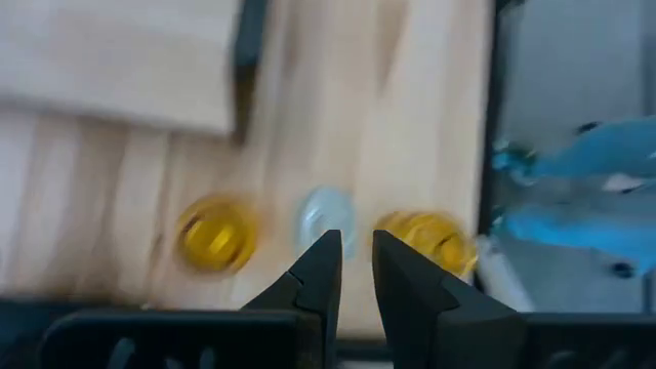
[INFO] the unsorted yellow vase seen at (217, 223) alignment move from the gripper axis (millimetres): 111 left, 77 down
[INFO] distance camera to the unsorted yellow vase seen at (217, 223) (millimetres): 297
